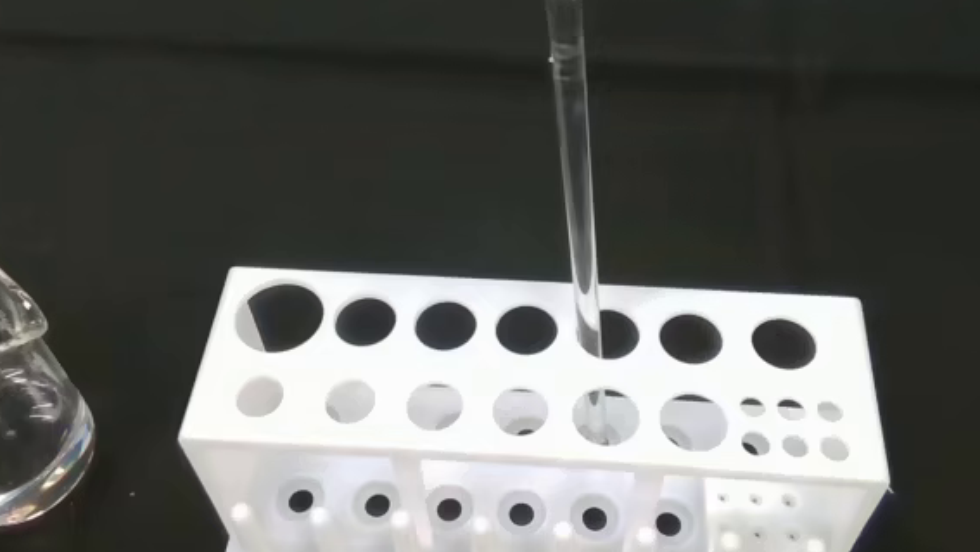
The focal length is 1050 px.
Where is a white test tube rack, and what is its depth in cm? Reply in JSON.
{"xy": [405, 488], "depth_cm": 36.3}
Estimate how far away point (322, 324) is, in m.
0.371
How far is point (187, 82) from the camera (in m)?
0.578
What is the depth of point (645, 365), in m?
0.357
